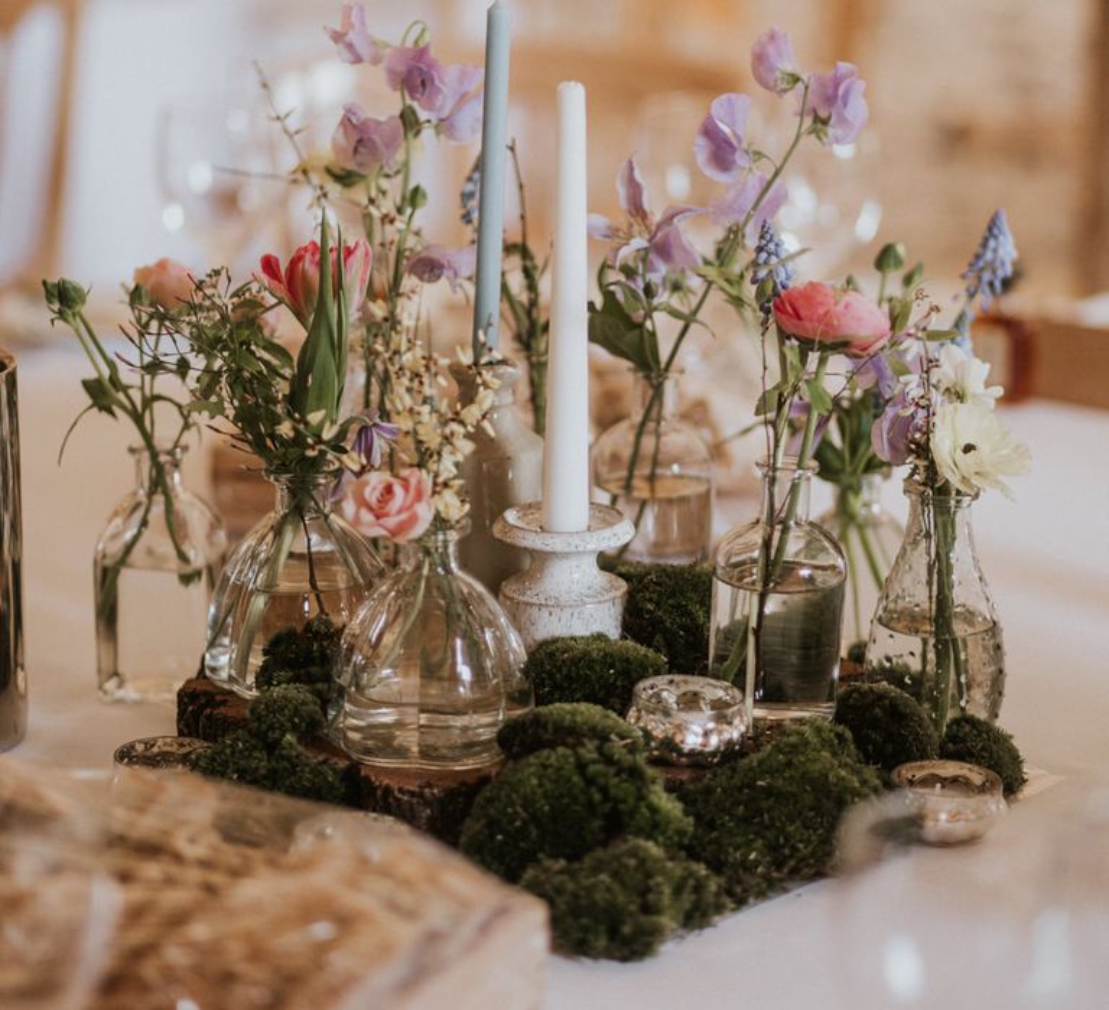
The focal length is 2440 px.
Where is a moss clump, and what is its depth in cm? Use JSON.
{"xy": [569, 807], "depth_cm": 117.4}
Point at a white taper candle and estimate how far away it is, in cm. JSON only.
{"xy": [569, 332], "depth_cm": 131.7}
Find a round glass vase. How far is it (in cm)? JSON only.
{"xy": [153, 582], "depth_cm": 149.0}
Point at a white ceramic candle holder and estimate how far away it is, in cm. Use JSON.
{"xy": [563, 574], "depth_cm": 132.2}
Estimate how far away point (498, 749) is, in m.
1.25
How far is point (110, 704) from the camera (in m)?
1.47
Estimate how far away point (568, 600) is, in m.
1.32
